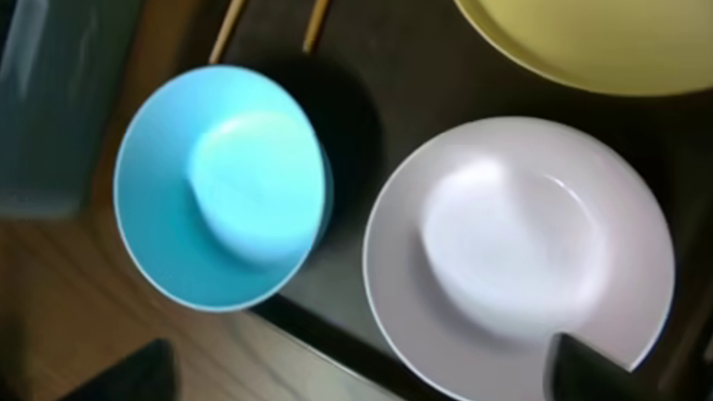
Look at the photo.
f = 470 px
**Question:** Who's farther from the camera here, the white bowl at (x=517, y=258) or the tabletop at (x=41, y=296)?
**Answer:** The tabletop

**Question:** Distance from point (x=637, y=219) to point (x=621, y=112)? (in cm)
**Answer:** Approximately 6.2 centimeters

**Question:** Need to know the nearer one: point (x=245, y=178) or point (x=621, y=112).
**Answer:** Point (x=621, y=112)

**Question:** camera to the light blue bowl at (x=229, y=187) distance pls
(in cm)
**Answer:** Approximately 27.5 centimeters

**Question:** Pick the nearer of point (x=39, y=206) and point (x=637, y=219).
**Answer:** Point (x=637, y=219)

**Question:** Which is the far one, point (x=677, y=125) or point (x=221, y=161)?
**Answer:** Point (x=221, y=161)

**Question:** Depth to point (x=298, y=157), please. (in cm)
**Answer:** Approximately 26.2 centimeters

